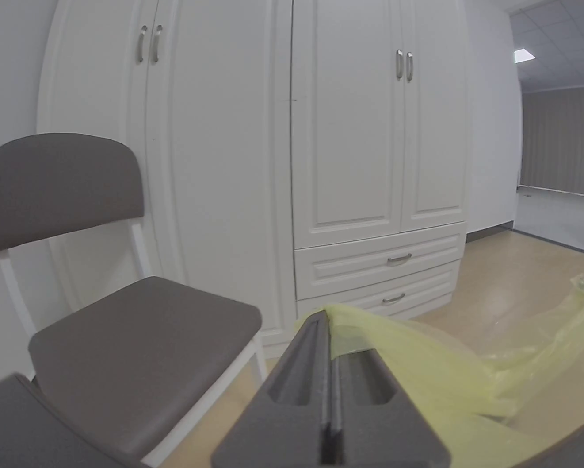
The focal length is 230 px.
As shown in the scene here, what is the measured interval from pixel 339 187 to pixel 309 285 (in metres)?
0.337

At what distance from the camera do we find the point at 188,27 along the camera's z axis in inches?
17.82

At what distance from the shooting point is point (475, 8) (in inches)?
38.26

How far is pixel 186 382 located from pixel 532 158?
25.696 ft

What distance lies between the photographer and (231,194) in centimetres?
62.8

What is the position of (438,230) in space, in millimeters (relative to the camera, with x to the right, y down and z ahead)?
(593, -1, 818)

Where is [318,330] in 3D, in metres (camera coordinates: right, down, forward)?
(0.009, 0.036, 0.083)

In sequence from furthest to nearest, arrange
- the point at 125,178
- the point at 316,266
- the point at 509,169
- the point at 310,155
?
the point at 509,169 → the point at 316,266 → the point at 310,155 → the point at 125,178

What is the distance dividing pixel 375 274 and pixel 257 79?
0.751 metres

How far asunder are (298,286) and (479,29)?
245.0 cm

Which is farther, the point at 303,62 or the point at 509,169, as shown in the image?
the point at 509,169

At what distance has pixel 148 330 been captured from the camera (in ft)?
1.252

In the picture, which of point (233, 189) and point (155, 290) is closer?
point (155, 290)

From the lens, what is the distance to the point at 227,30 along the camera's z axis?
47.5cm

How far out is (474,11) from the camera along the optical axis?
38.63 inches

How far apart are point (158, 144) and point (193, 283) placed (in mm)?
408

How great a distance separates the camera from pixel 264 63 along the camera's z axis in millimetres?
526

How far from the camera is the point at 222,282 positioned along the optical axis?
704mm

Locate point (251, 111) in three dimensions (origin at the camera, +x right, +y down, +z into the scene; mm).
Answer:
(-118, -324, 565)

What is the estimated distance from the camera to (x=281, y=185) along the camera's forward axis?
64.7 cm

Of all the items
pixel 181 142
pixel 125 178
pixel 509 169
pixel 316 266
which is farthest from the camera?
pixel 509 169

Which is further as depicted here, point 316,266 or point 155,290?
point 316,266

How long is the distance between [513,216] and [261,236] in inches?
106.31
